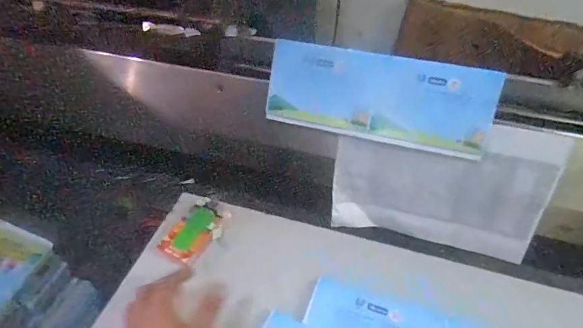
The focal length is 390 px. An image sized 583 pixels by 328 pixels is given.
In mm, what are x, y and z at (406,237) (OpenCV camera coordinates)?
(187, 120, 631)

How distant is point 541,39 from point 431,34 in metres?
0.250

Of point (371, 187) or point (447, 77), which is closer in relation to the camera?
point (447, 77)

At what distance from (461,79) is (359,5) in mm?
630

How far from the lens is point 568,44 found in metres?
0.888

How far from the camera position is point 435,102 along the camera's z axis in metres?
0.524

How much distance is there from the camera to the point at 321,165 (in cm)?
61.5

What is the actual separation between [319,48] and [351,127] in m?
0.120

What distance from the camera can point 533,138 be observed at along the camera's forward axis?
1.650 feet

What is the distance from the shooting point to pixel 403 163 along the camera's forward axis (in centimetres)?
57.1

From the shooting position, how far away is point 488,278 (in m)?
0.489

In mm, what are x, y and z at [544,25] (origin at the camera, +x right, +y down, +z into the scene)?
(588, -323, 901)

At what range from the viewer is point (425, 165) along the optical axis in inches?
21.98

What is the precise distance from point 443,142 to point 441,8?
0.594 m

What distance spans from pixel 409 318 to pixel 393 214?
201 millimetres

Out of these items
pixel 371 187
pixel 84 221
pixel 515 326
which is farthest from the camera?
pixel 84 221

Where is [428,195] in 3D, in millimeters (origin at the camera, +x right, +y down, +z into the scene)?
(206, 47, 583)

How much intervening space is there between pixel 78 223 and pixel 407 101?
2.964 feet

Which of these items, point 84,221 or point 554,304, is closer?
point 554,304

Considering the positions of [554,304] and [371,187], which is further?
[371,187]

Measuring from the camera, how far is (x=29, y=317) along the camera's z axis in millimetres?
934

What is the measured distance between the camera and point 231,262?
545 millimetres

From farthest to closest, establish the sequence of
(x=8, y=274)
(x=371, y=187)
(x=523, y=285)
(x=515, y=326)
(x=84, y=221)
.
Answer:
(x=84, y=221)
(x=8, y=274)
(x=371, y=187)
(x=523, y=285)
(x=515, y=326)
